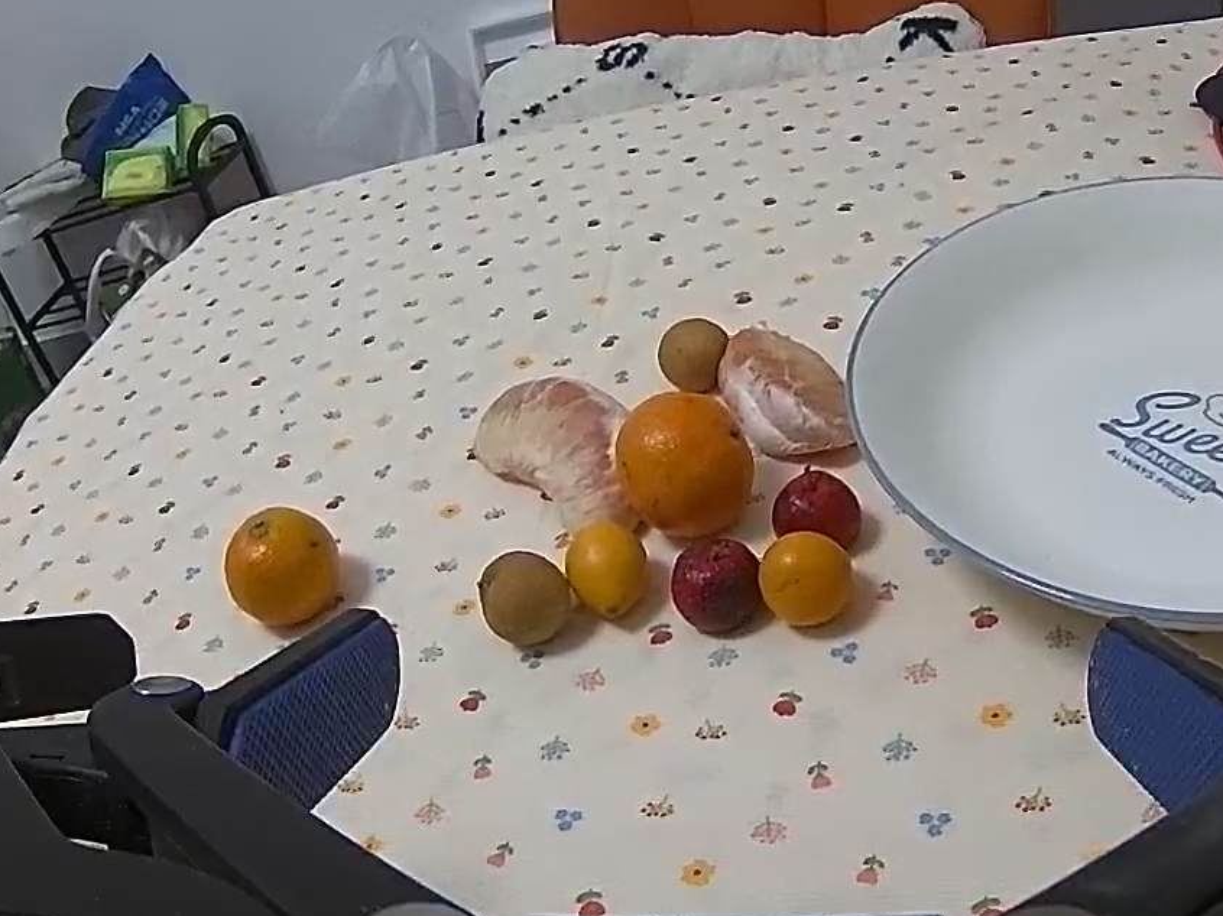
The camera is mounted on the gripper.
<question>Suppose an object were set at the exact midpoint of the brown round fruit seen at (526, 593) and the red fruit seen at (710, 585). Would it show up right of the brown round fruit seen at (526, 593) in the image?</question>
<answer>Yes.</answer>
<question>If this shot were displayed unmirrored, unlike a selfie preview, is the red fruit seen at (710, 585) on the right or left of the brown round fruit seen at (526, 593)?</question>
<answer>Right.</answer>
